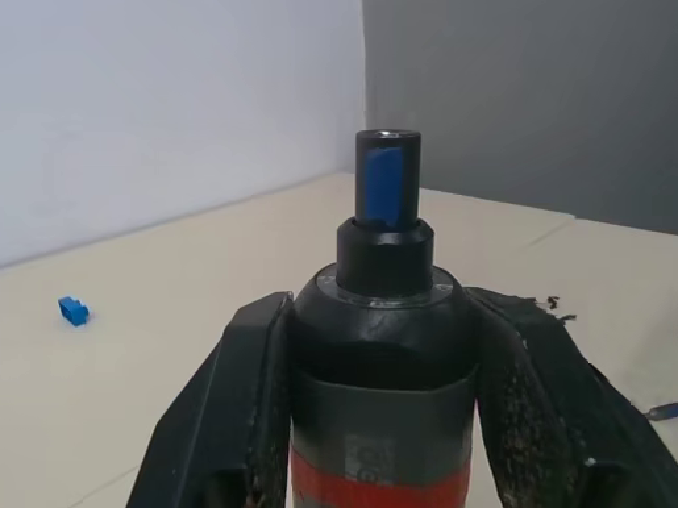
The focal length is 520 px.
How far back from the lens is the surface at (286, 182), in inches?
34.8 inches
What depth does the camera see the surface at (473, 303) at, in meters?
0.088 meters
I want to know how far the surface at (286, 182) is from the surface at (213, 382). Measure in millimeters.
830 millimeters
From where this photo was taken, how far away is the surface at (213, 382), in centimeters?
6.9 centimeters
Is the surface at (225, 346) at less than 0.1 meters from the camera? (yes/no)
Yes
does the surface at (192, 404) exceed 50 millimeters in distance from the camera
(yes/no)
Yes
